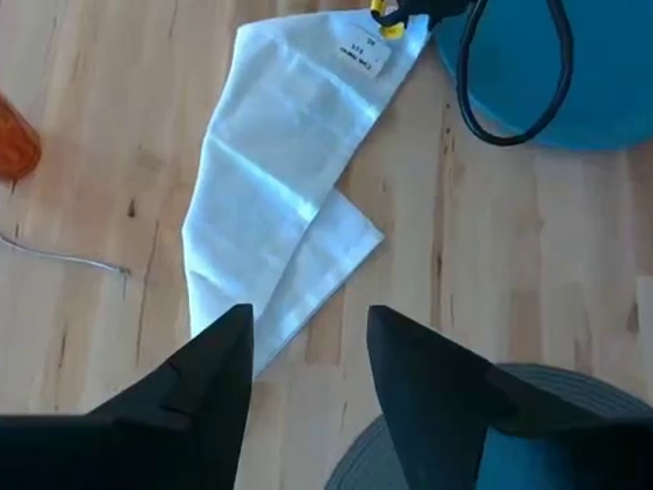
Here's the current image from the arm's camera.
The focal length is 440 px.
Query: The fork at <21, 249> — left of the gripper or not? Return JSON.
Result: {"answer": true}
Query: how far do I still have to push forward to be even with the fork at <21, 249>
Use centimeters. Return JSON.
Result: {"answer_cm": 28.4}
